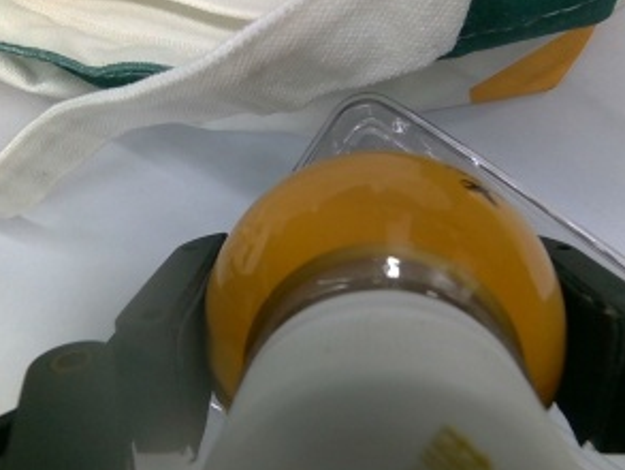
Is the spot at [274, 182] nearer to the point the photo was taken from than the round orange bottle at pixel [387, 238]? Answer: No.
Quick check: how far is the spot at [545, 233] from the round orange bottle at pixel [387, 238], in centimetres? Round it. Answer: 15 cm.
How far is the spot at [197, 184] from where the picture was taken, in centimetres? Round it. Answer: 21 cm.
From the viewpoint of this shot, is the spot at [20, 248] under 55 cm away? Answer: Yes.
